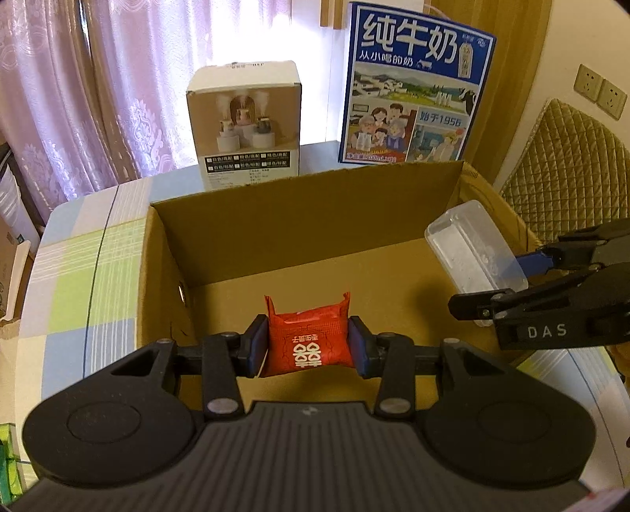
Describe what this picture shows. A black gripper holds a small red packet over an open cardboard box on a checked tablecloth, while another black gripper at the right holds a clear plastic container, with two printed boxes behind.
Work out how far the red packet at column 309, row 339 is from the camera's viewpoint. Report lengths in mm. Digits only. 136
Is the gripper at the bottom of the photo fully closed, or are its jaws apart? Jaws apart, around an object
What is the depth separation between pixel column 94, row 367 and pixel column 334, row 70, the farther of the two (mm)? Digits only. 561
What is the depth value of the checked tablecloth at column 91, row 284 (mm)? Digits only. 306
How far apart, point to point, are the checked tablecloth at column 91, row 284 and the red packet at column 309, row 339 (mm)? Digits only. 334
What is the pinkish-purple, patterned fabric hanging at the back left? A curtain
